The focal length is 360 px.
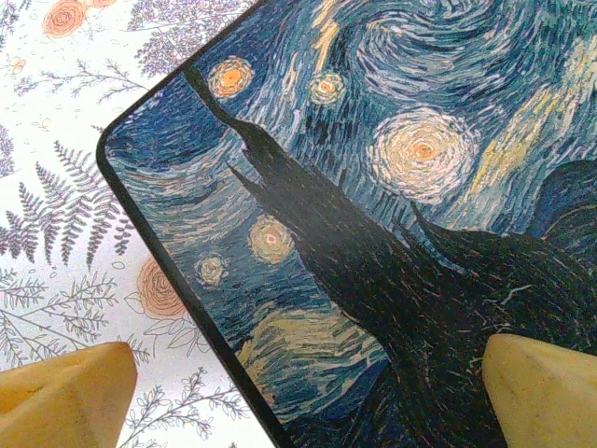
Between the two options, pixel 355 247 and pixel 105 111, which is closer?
pixel 355 247

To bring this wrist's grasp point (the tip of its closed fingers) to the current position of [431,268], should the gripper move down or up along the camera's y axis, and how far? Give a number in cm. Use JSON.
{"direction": "up", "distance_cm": 2.2}

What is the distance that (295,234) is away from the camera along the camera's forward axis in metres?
0.11

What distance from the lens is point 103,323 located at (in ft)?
0.70

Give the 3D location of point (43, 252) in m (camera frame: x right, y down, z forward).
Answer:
(-0.168, 0.018, 0.233)

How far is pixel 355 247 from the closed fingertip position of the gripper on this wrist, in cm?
3.3

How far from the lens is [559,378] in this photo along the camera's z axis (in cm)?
6.8

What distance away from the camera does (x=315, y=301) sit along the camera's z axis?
10.4 cm

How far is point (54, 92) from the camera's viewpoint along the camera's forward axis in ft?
0.88

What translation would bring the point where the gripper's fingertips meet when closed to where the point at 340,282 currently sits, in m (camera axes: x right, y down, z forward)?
(0.009, -0.018, 0.011)

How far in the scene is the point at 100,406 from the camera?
3.18 inches

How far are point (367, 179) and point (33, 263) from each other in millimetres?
233

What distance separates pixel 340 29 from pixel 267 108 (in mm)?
39

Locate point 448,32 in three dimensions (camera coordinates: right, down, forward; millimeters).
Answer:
(49, -64, 120)

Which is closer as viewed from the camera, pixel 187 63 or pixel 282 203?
pixel 282 203

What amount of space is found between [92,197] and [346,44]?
194mm

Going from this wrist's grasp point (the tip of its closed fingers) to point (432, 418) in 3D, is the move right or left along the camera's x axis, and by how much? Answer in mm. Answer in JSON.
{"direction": "right", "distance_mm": 32}

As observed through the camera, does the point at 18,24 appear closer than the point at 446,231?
No

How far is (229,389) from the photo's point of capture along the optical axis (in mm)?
188

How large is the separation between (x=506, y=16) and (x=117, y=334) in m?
0.24

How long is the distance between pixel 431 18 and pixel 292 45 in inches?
1.91

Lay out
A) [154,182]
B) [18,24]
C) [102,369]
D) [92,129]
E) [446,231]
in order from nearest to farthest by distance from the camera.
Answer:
[102,369] < [446,231] < [154,182] < [92,129] < [18,24]

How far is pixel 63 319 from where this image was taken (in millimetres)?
218

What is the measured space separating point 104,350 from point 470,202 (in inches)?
4.08

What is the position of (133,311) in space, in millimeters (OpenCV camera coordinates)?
(-98, 50, 210)

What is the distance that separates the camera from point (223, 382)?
19.0 centimetres

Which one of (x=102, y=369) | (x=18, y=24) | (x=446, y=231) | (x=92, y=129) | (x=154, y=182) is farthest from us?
(x=18, y=24)
